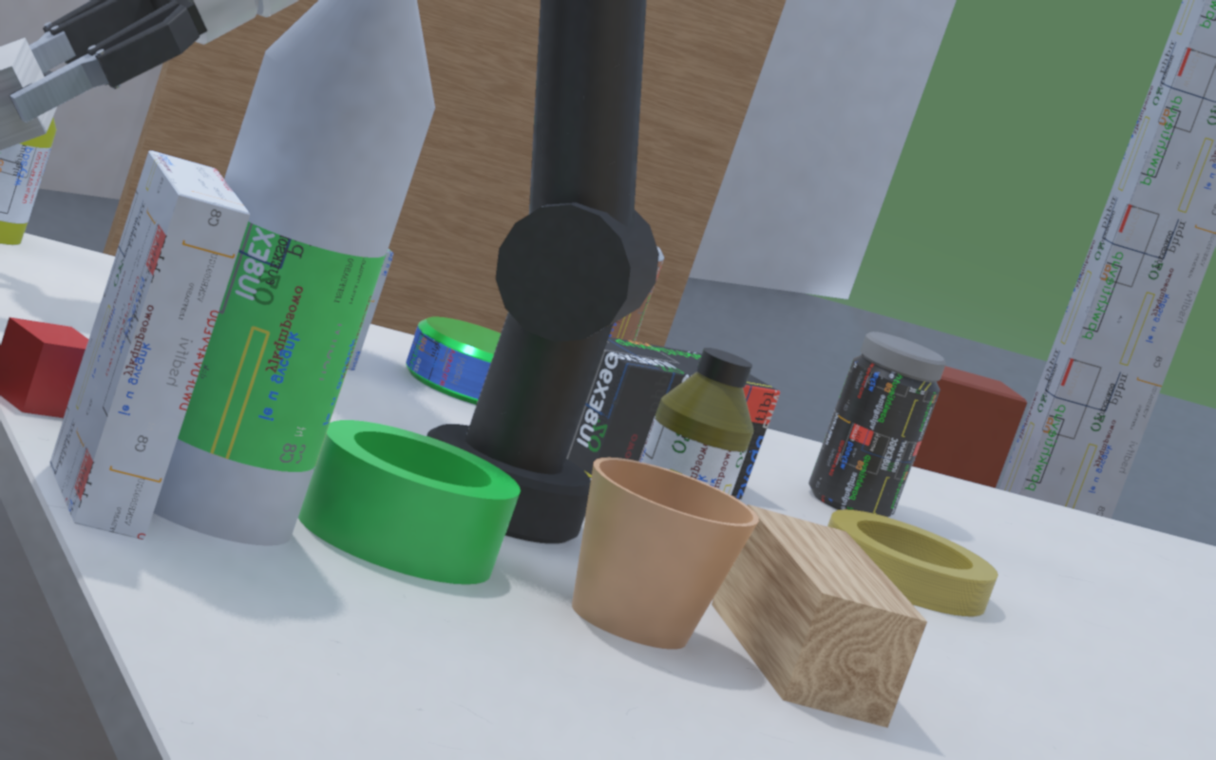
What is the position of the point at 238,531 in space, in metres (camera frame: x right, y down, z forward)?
(-0.183, 0.075, 1.733)

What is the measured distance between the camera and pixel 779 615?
1830 millimetres

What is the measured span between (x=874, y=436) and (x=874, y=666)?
482mm

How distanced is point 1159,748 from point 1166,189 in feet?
11.01

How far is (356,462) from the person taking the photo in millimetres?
1780

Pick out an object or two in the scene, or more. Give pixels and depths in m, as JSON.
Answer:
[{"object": "block", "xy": [820, 618], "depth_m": 1.785}]

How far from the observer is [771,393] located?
2197 millimetres

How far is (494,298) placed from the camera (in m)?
5.00

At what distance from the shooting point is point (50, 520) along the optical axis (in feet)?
5.47

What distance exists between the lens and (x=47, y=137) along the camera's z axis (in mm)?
2202

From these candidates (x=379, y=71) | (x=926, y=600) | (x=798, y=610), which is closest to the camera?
(x=379, y=71)

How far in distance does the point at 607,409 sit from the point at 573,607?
318 mm

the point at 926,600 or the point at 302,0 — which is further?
the point at 302,0

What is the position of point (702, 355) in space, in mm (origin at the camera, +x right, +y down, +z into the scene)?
(54, -14, 2005)

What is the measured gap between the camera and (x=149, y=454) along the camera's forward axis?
167.1cm

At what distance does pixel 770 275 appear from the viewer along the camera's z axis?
23.304 ft

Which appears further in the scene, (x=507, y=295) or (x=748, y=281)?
(x=748, y=281)

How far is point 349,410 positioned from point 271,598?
0.43 m
